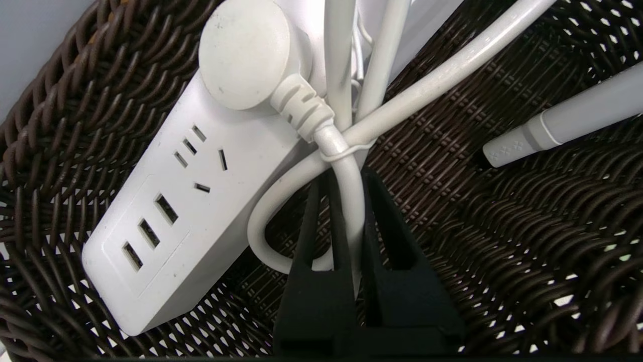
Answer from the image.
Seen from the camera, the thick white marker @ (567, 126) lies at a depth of 12.7 cm.
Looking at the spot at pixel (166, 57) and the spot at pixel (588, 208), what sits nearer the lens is the spot at pixel (588, 208).
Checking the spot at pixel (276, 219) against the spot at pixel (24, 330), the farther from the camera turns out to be the spot at pixel (276, 219).
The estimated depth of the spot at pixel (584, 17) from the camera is 14.9 cm.
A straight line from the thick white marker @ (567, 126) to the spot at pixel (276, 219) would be 15.2 cm long.
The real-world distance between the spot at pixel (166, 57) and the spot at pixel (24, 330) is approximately 12.4 cm.
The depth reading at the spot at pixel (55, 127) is 13.1 cm.
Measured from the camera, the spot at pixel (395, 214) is 10.2 cm away.
